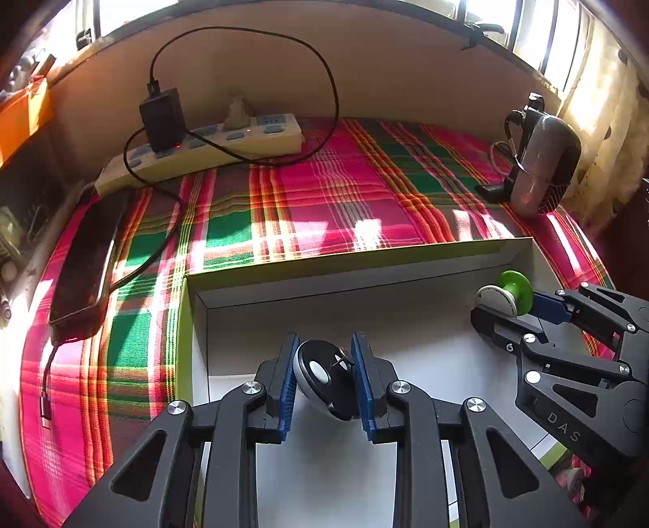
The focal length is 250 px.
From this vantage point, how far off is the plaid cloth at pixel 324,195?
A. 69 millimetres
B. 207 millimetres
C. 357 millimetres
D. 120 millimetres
B
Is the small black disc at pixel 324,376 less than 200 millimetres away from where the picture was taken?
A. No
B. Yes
B
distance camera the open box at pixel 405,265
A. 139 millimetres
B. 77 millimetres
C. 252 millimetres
A
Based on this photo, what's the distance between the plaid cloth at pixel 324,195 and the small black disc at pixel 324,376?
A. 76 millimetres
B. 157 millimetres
B
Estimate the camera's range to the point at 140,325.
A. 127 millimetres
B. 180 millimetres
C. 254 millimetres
A
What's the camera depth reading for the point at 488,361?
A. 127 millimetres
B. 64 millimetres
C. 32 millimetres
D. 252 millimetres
A
